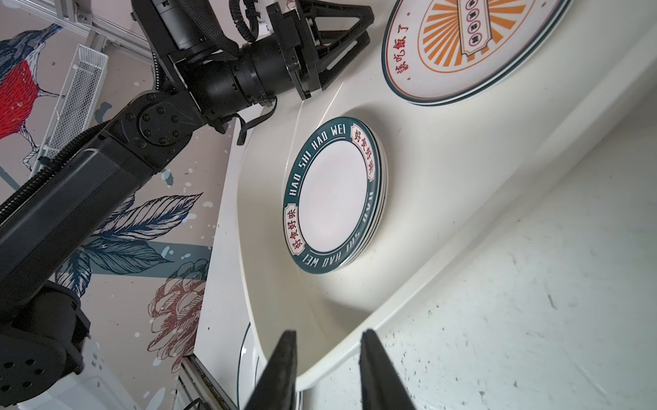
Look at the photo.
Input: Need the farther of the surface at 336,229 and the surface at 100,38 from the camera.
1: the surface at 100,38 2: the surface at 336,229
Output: 1
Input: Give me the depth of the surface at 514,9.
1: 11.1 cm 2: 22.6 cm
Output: 2
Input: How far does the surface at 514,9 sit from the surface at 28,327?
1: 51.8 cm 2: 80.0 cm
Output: 1
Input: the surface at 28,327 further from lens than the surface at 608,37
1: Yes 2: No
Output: 1
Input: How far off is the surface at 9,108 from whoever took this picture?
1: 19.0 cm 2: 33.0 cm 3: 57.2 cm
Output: 3
